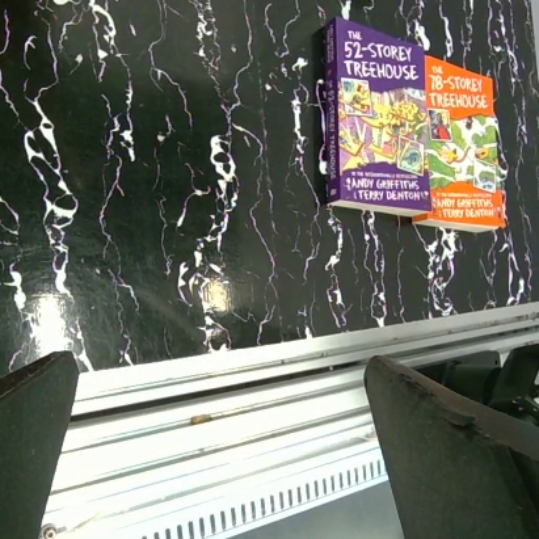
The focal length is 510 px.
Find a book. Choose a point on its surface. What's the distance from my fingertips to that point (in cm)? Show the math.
Where the fingertips would meet: at (219, 372), depth ~ 14.9 cm
Book: at (377, 118), depth ~ 55.6 cm
Forward = object depth - fingertip depth = 55.6 - 14.9 = 40.7 cm
Right of the fingertips ~ 16.7 cm
Down from the fingertips ~ -22.4 cm
Total distance = sqrt(forward**2 + right**2 + down**2) = sqrt(40.7**2 + 16.7**2 + (-22.4)**2) = 49.4 cm
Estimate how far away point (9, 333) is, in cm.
38.6
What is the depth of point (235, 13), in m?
0.496
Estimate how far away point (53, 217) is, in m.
0.404
